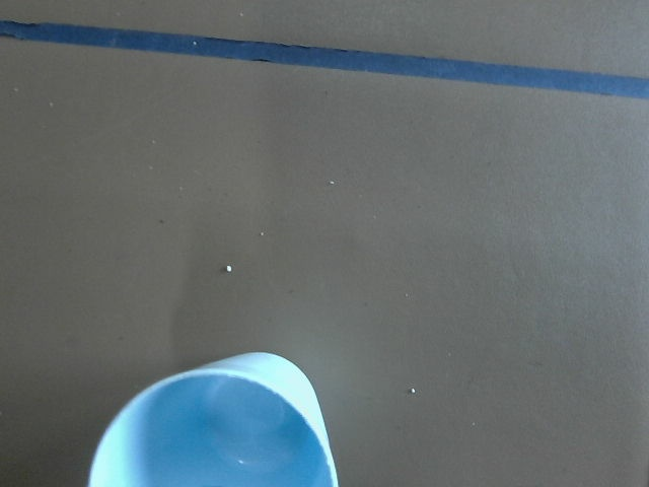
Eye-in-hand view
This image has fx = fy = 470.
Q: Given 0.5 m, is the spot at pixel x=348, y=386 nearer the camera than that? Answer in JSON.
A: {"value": true}
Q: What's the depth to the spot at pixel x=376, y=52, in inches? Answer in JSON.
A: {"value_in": 9.1}
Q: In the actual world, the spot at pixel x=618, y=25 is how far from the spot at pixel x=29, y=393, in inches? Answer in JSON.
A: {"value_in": 13.4}
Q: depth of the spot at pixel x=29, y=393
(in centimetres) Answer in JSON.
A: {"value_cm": 23.0}
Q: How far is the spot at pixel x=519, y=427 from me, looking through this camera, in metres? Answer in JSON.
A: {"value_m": 0.223}
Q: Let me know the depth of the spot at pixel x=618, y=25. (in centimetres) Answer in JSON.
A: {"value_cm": 22.9}
